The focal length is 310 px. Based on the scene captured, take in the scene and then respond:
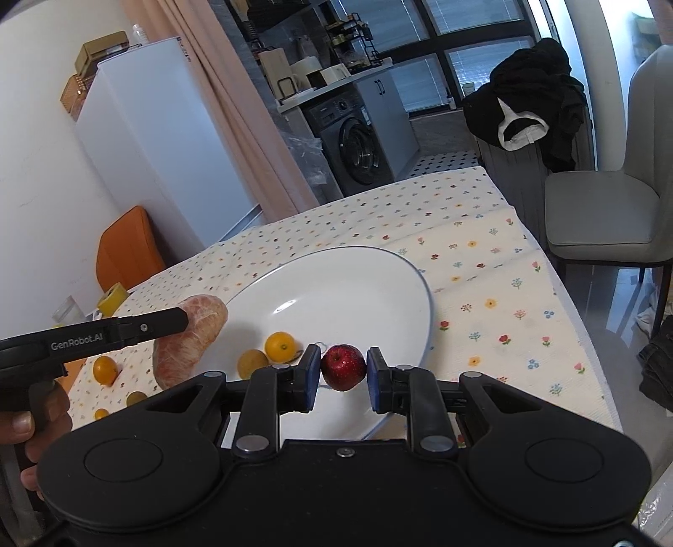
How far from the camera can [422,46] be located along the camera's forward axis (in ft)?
6.51

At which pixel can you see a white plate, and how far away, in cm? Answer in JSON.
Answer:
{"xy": [358, 286], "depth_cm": 25.8}

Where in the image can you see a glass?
(67, 309)

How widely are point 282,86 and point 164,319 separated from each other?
1.66m

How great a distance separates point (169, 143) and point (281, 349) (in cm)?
103.2

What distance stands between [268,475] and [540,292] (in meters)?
0.21

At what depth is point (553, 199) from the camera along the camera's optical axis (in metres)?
0.75

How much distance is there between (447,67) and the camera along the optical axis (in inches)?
79.70

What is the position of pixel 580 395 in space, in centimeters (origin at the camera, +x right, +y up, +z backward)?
(12.9, -6.5, -12.8)

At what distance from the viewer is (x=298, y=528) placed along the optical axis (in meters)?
0.04

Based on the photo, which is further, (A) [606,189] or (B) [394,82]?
(B) [394,82]

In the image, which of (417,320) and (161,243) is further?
(161,243)

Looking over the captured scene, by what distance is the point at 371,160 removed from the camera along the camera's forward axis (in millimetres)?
1899

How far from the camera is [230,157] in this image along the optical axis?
3.695ft

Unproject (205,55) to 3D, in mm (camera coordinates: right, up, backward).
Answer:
(-559, 887, -924)

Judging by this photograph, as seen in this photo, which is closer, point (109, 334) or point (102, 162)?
point (109, 334)

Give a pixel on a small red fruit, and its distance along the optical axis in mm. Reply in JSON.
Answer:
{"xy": [343, 366], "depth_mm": 125}

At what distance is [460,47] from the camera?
184.0cm

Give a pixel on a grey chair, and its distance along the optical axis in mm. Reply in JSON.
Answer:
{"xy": [602, 219], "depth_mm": 605}

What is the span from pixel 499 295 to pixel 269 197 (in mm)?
1187

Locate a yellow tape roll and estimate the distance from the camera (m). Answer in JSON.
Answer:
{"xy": [112, 297], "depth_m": 0.533}

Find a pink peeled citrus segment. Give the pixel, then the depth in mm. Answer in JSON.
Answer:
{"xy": [189, 337], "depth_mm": 206}

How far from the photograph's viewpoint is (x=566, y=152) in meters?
0.76
